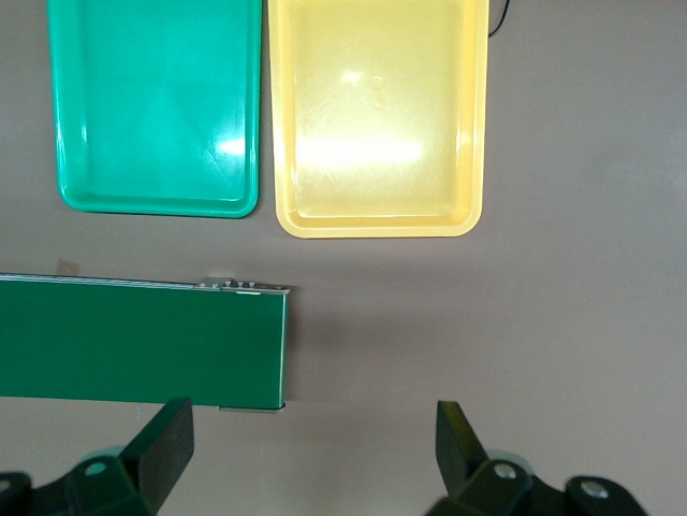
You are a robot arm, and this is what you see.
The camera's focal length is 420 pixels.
viewer distance to pixel (x=42, y=166): 0.543m
viewer distance to pixel (x=94, y=461): 0.109m
viewer distance to pixel (x=22, y=242): 0.557m
viewer distance to pixel (x=200, y=117): 0.537m
viewer distance to pixel (x=522, y=188): 0.559m
viewer distance to pixel (x=399, y=153): 0.548m
distance between pixel (x=399, y=153) and pixel (x=371, y=347): 0.270m
pixel (x=371, y=347) distance to camera: 0.588m
